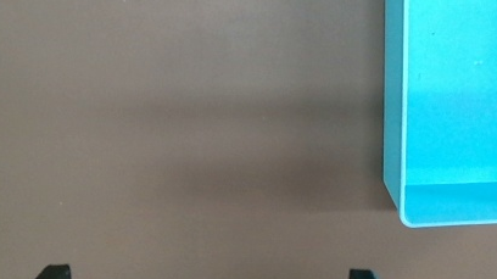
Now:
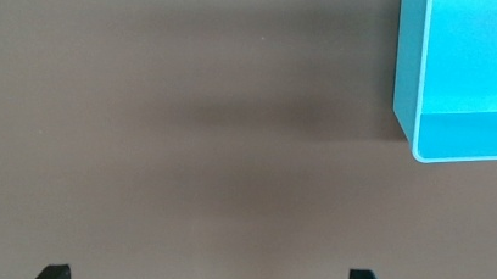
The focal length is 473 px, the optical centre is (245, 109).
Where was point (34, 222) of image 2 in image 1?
out of view
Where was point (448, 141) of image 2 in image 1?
[433, 209]
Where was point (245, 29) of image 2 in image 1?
[248, 110]
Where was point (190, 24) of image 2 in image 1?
[200, 106]
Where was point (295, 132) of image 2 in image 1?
[294, 202]
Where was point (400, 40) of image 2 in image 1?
[385, 118]
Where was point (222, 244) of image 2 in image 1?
out of view
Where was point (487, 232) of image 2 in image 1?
out of view
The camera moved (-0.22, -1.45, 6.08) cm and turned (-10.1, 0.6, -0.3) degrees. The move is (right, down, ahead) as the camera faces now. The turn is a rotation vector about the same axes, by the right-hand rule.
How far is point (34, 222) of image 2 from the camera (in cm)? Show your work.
Match in image 1: out of view, so can't triangulate
Depth ≈ 59.7 cm
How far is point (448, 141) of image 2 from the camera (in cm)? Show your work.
Match in image 1: (433, 209)
Lens distortion: small
Corrected for the turn = (433, 209) rotated by (10.1, -0.6, 0.3) degrees = (423, 125)
Shift in x = 423 − 448 = -25 px
Pixels from centre = 423 − 245 = 178 px
Depth = (focal length × move right − pixels from centre × move ahead) / shift = (473 × (-0.22) − 178 × 6.08) / (-25) = (-104.06 − 1082.24) / (-25) = -1186.3 / (-25) = 47.5 cm
